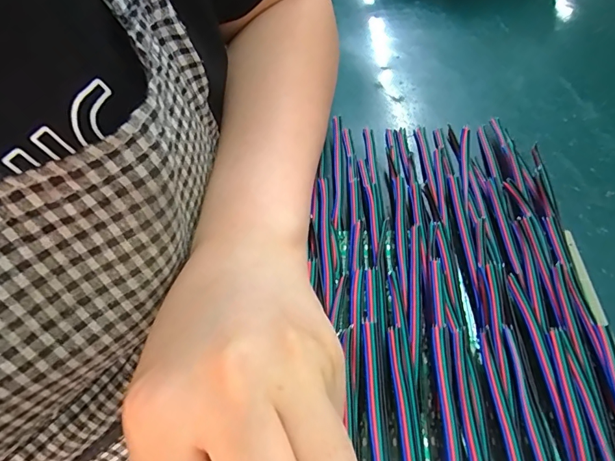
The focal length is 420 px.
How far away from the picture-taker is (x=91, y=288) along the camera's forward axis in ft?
0.502

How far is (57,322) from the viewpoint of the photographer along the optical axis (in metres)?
0.149

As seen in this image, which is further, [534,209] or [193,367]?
[534,209]

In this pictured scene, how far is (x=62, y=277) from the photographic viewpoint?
148 mm

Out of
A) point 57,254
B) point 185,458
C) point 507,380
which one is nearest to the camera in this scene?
point 185,458

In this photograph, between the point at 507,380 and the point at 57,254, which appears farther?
the point at 507,380

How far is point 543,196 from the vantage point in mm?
217

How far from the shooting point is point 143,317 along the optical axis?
0.552 ft

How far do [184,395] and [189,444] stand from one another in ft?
0.042

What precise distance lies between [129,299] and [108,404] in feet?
0.329

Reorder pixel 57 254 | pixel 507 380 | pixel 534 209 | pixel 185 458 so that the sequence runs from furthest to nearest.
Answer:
pixel 534 209 → pixel 507 380 → pixel 57 254 → pixel 185 458

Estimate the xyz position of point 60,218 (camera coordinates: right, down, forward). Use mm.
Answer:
(-75, -4, 140)

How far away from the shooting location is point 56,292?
148mm

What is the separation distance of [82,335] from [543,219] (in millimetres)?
214

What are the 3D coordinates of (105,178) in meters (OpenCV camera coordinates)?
(-0.060, -0.016, 0.136)

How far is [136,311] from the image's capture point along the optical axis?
0.164m

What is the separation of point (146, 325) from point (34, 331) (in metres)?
0.036

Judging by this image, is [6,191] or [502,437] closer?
[6,191]

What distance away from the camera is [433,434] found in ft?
0.535

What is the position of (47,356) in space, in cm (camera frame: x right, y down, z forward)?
(-8.2, 4.0, 14.8)

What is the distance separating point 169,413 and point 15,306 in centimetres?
6.4

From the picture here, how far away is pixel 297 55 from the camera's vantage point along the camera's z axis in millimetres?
239
